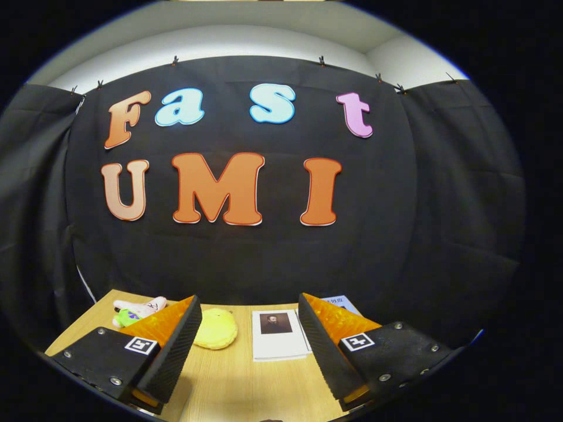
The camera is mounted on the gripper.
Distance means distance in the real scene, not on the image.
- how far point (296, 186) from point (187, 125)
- ~52.0 cm.
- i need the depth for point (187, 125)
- ~63.7 cm.
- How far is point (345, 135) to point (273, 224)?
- ~54.0 cm.
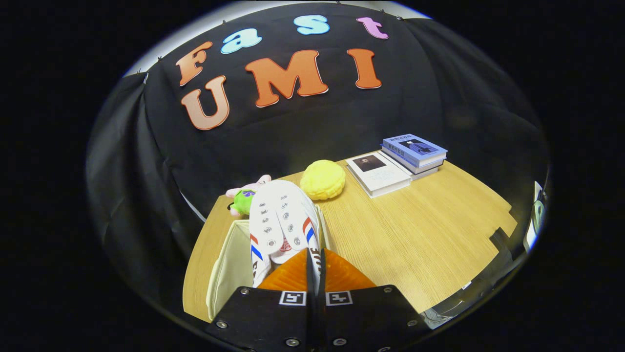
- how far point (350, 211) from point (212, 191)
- ~87.3 cm.
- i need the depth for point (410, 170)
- ~52.0 cm.
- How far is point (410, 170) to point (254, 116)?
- ~74.1 cm.
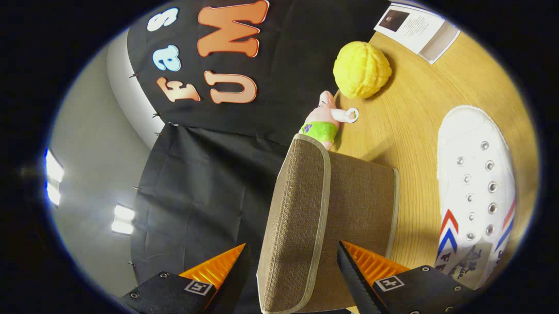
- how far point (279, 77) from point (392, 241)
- ~81.2 cm.
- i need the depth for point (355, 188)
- ~20.0 cm.
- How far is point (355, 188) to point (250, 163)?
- ~99.4 cm.
